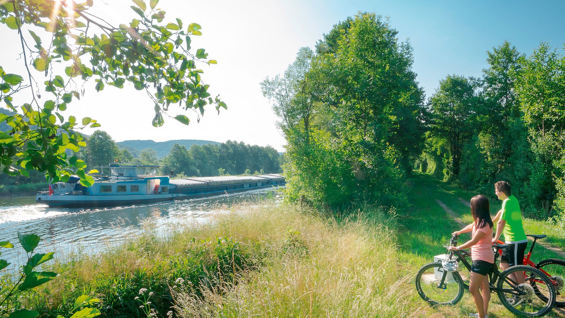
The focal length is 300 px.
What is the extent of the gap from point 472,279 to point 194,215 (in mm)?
14130

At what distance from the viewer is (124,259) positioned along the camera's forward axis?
23.3 ft

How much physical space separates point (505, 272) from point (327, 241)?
147 inches

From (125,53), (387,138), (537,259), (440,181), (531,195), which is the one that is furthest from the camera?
(440,181)

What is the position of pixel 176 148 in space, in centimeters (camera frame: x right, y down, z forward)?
(-2637, -292, 8297)

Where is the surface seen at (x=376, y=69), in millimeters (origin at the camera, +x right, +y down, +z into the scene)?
(4548, -4296, 13597)

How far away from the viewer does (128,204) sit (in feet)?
102

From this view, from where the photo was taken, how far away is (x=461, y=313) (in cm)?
427

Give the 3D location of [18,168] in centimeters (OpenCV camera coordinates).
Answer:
(-131, 4, 176)

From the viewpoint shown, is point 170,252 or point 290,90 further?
point 290,90

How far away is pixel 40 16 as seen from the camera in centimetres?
230

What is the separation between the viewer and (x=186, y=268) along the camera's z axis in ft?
21.9

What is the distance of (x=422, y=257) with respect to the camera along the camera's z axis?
21.8 ft

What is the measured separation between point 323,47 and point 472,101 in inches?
585

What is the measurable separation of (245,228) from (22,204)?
32.7 metres

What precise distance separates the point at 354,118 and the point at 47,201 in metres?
30.8

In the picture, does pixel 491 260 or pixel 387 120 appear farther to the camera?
pixel 387 120

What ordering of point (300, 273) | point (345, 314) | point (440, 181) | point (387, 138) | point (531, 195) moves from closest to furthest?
point (345, 314) → point (300, 273) → point (531, 195) → point (387, 138) → point (440, 181)

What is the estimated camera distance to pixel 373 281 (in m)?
4.38

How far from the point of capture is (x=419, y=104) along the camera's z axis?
26144mm

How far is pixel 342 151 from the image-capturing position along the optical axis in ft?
40.7

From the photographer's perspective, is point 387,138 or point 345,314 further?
point 387,138

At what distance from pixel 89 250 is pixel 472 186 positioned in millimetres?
23655
